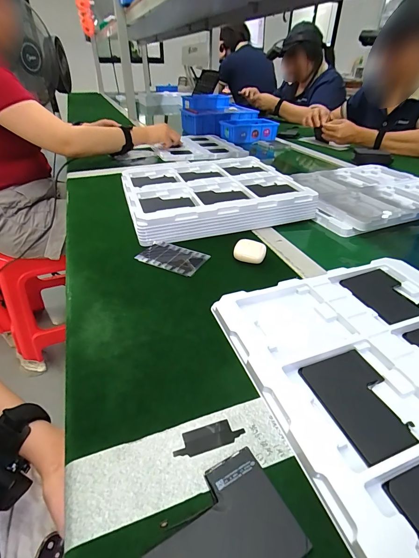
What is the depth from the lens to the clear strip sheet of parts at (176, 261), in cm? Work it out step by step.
Edges: (134, 258), (209, 255)
True size across the view ≈ 11.5 cm
Size in the image = √((209 - 134)² + (258 - 255)²) = 75 px
Focal length ≈ 300 px
Depth = focal length · true size / size in the image = 300 · 11.5 / 75 = 46.0 cm
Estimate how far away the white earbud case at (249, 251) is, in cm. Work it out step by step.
Edges: (233, 251), (266, 251)
True size across the view ≈ 5.1 cm
Size in the image = 266 - 233 = 33 px
Depth = focal length · true size / size in the image = 300 · 5.1 / 33 = 46.4 cm
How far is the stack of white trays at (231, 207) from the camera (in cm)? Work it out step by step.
Edges: (130, 217), (314, 191)
True size across the view ≈ 37.8 cm
Size in the image = √((314 - 130)² + (217 - 191)²) = 186 px
Depth = focal length · true size / size in the image = 300 · 37.8 / 186 = 61.0 cm
